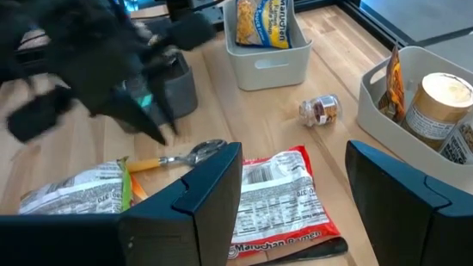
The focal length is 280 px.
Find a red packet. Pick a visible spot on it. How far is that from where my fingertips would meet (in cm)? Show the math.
Where the fingertips would meet: pixel (300, 157), depth ≈ 10.9 cm
Red packet: pixel (292, 170), depth ≈ 34.0 cm
Ahead = object depth − fingertip depth = 34.0 − 10.9 = 23.1 cm
Right of the fingertips ≈ 1.3 cm
Down from the fingertips ≈ 5.6 cm
Distance = √(ahead² + right² + down²) = √(23.1² + 1.3² + 5.6²) = 23.8 cm
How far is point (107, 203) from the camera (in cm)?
31.0
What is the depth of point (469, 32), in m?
2.067
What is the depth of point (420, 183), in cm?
7.3
